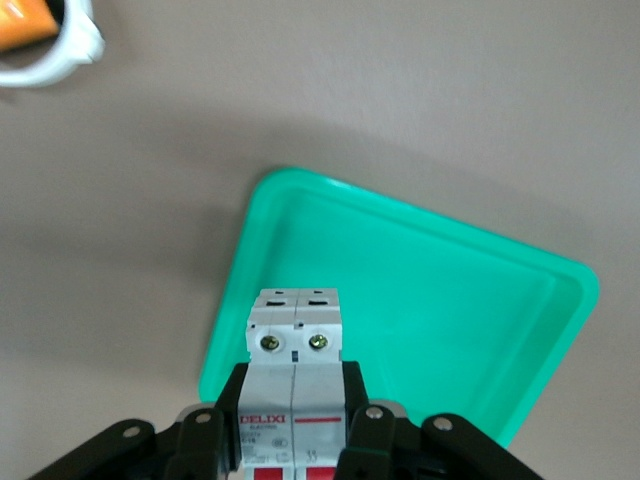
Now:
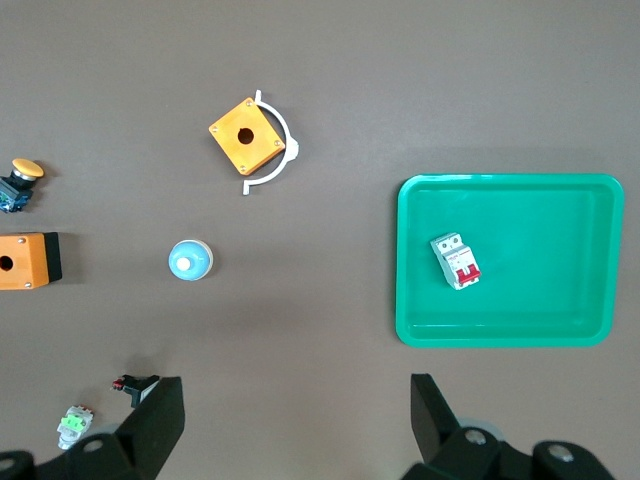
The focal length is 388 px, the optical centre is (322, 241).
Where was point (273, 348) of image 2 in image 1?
[6, 357]
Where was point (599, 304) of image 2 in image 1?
[497, 427]
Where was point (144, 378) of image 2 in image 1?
out of view
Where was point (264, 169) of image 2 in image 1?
[22, 57]
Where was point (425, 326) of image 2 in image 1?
hidden
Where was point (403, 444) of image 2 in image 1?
out of view
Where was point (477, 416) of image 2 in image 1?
out of view
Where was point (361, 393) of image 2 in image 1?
hidden
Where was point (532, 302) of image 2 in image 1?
[413, 397]
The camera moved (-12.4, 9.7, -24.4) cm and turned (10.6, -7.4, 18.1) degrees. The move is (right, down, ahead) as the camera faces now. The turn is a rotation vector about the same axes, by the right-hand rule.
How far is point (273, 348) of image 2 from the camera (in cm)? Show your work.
Match in image 1: (6, 357)
Lens distortion: small
Corrected for the turn = (6, 357) rotated by (-10.6, 7.4, -18.1) degrees = (117, 514)
Shift in y = 514 - 348 = 166 px
Pixels from centre = 514 - 241 = 273 px
Depth = (focal length * move down - pixels from centre * move ahead) / shift = (388 * 9.7 - 273 * (-24.4)) / 166 = (3763.6 - (-6661.2)) / 166 = 10424.8 / 166 = 62.8 cm
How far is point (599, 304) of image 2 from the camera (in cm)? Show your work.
Match in image 1: (497, 427)
Lens distortion: small
Corrected for the turn = (497, 427) rotated by (-10.6, 7.4, -18.1) degrees = (657, 456)
Shift in y = 456 - 304 = 152 px
Pixels from centre = 456 - 241 = 215 px
Depth = (focal length * move down - pixels from centre * move ahead) / shift = (388 * 9.7 - 215 * (-24.4)) / 152 = (3763.6 - (-5246)) / 152 = 9009.6 / 152 = 59.3 cm
